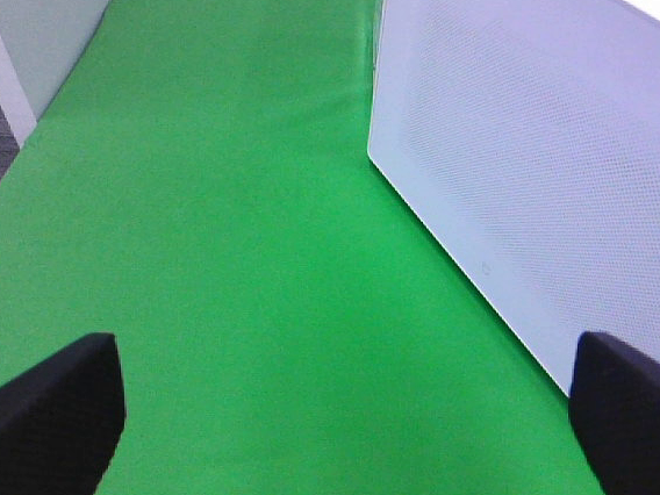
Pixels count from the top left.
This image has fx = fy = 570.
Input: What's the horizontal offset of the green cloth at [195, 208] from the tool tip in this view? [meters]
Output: 0.123 m to the left
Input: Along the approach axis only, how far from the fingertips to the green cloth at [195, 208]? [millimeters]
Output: about 343 mm
